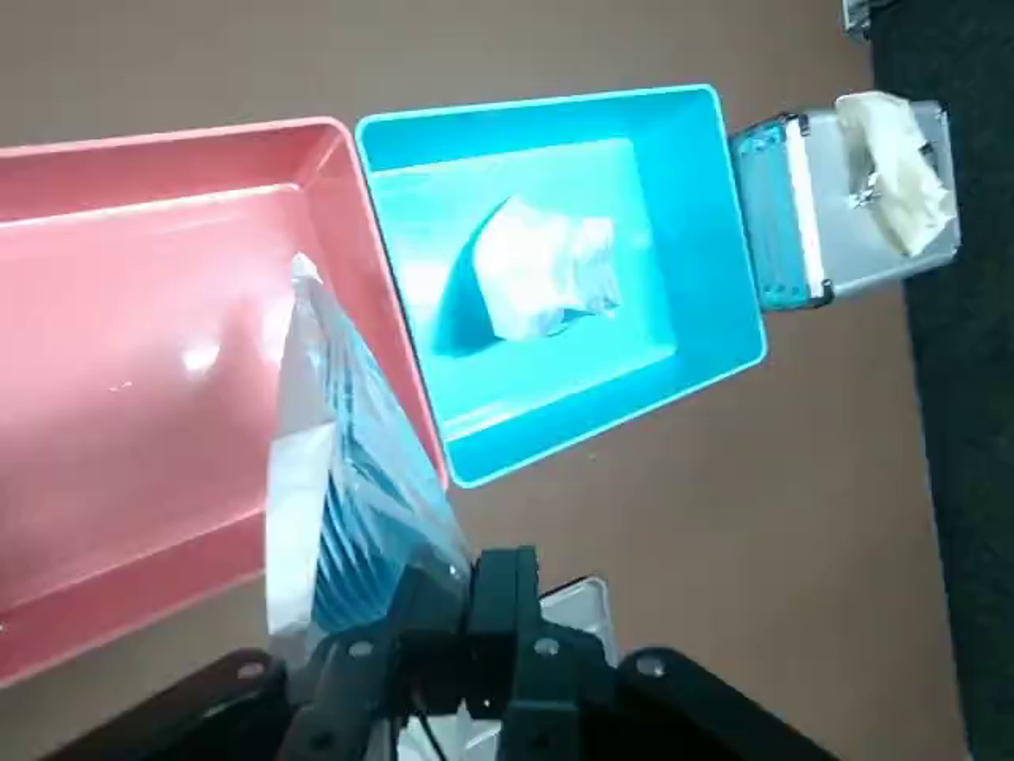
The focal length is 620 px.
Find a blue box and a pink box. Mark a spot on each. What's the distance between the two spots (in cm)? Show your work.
Blue box: pixel (636, 157), depth ≈ 60.0 cm
Pink box: pixel (149, 246), depth ≈ 39.8 cm
Offset across the image ≈ 38.3 cm
Depth offset = 60.0 − 39.8 = 20.2 cm
Distance = √(offset across the image² + depth offset²) = √(38.3² + 20.2²) = 43.3 cm
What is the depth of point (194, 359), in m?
0.412
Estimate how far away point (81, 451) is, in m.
0.382
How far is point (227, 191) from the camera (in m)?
0.421
